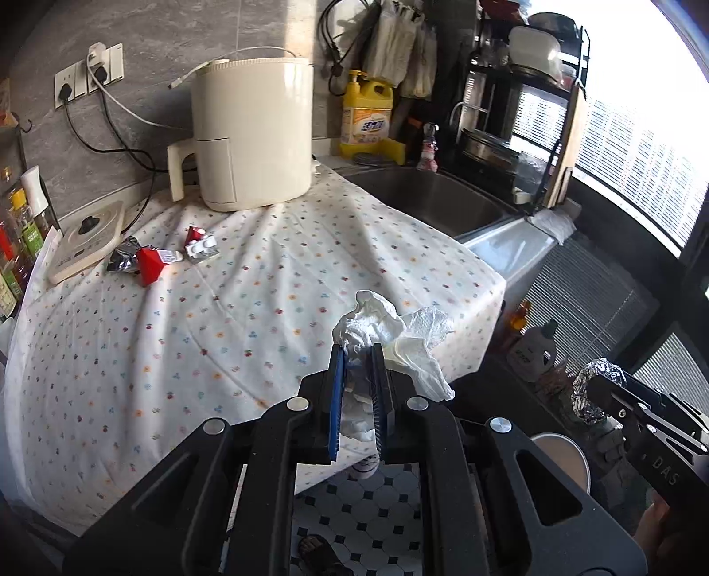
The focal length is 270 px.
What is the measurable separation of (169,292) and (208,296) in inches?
2.34

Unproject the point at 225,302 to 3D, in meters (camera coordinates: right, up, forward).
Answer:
(-0.141, -0.020, 0.276)

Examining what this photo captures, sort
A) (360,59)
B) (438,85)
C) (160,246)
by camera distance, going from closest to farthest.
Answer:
(160,246) < (360,59) < (438,85)

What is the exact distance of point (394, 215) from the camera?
1.412 ft

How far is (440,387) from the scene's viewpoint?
126mm

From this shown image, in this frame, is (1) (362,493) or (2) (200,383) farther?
(1) (362,493)

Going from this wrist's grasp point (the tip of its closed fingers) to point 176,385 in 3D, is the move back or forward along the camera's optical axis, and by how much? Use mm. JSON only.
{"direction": "forward", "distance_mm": 66}

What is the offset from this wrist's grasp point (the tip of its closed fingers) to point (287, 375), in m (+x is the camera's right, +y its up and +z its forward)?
(-0.057, -0.044, 0.091)

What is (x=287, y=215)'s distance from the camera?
1.381 feet

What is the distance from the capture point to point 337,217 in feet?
1.345

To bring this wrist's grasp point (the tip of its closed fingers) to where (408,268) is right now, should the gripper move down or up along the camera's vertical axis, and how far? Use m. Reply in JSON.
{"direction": "up", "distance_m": 0.054}

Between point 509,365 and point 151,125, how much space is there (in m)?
1.274

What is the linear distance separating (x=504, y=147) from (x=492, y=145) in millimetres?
33

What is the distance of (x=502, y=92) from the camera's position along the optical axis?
1.993 feet

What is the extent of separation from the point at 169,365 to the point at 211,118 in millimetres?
334

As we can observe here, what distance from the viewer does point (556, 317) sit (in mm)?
735

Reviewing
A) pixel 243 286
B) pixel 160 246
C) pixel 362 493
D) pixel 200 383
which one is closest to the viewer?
pixel 200 383

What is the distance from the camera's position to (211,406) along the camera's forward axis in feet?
0.619

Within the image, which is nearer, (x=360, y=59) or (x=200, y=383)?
(x=200, y=383)

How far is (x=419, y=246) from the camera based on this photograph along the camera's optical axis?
365 millimetres

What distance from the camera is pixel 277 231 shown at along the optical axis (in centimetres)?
38.3

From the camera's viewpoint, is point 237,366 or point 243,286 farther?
point 243,286

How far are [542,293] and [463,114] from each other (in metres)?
0.632

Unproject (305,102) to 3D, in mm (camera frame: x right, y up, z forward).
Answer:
(-77, 288, 357)

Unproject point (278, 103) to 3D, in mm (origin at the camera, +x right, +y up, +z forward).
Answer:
(-111, 265, 326)

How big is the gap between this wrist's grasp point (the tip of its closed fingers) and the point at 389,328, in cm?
2.2

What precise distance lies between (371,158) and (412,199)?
15.9cm
